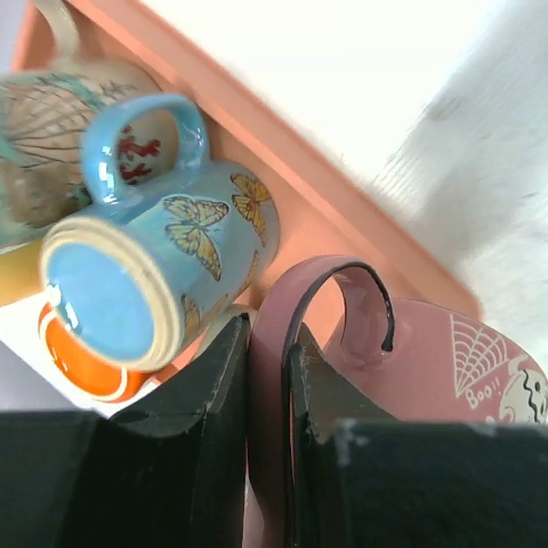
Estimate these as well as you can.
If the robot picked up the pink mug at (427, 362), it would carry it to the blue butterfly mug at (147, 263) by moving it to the left in the frame.
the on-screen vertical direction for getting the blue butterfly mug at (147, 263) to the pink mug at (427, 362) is down
